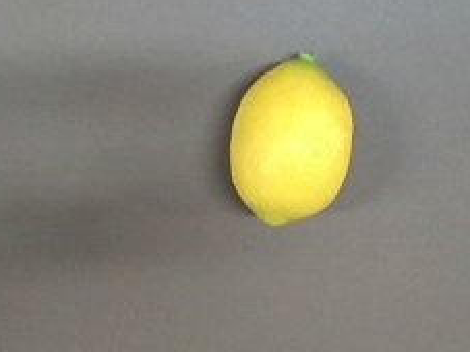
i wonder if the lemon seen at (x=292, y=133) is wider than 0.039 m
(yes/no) Yes.
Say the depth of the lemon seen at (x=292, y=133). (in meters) About 0.398 m.
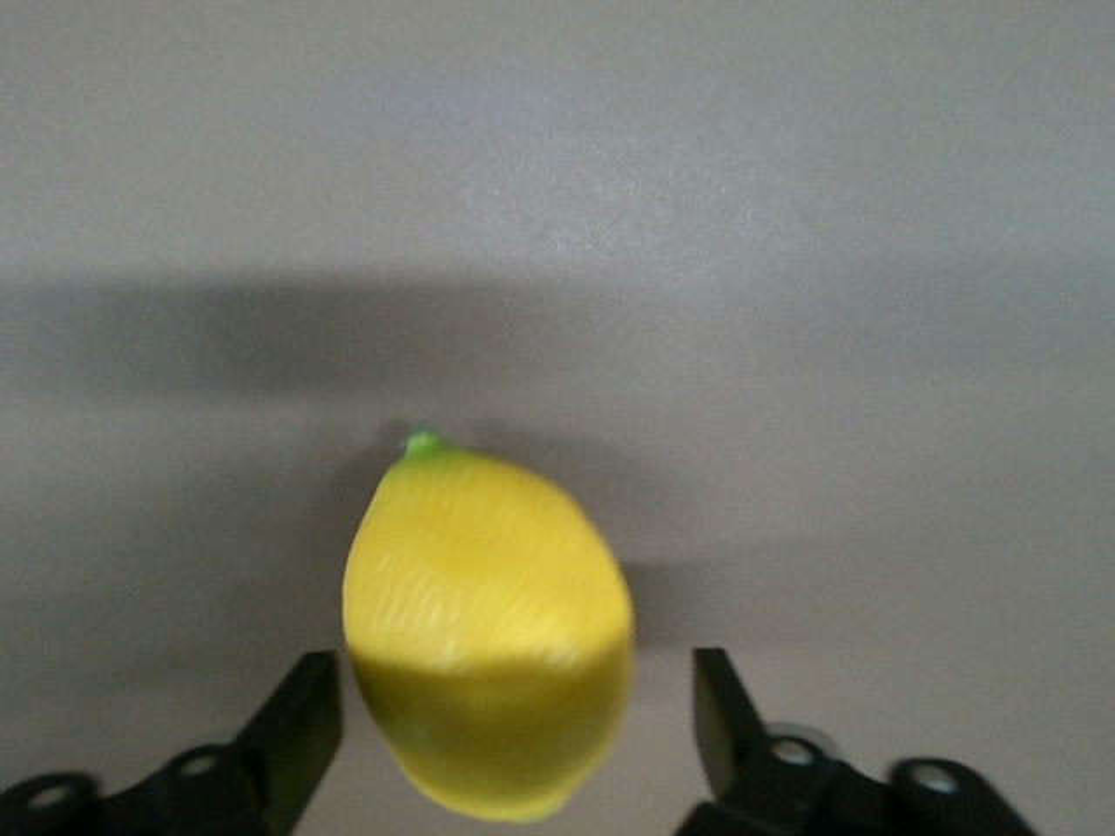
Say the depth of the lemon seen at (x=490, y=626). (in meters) About 0.127 m.
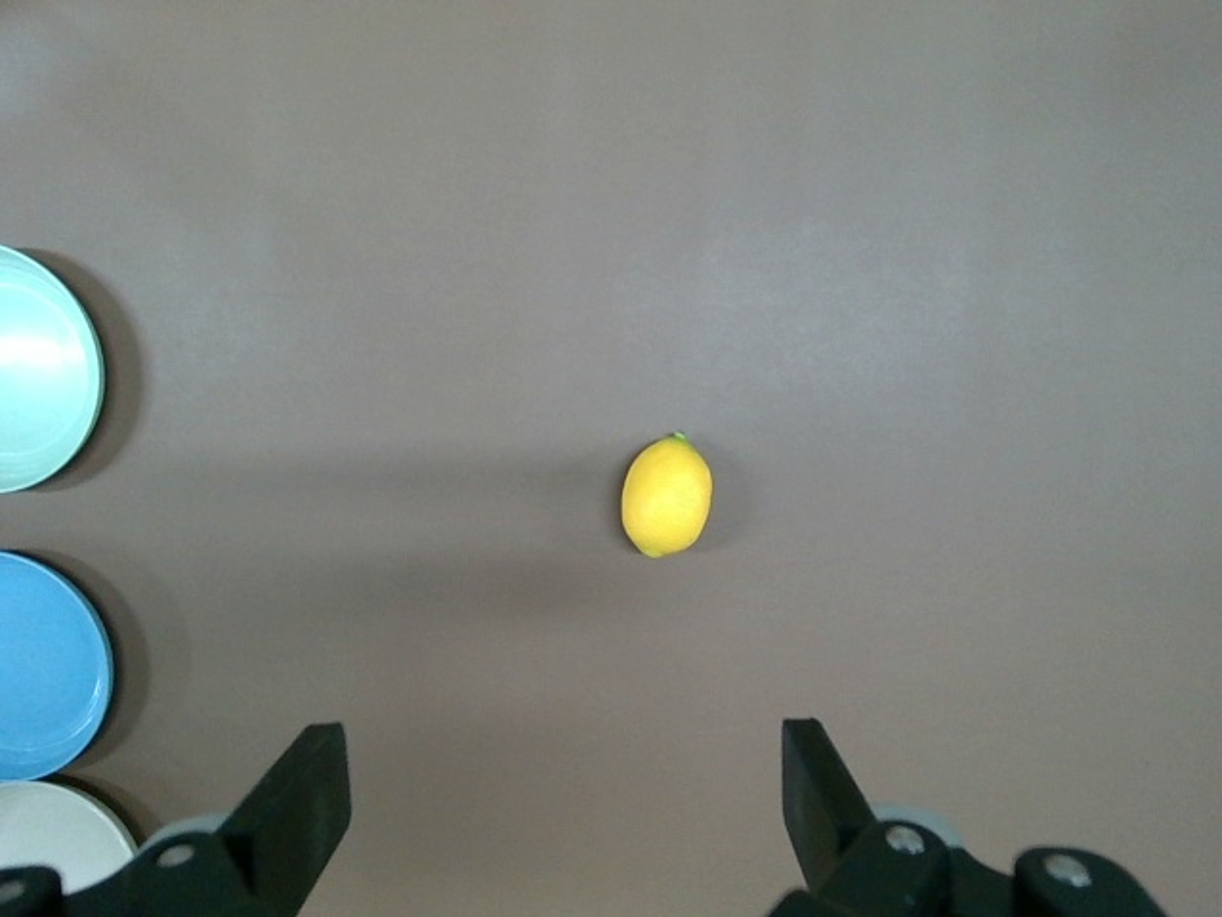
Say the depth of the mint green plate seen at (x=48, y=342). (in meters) About 0.596 m.
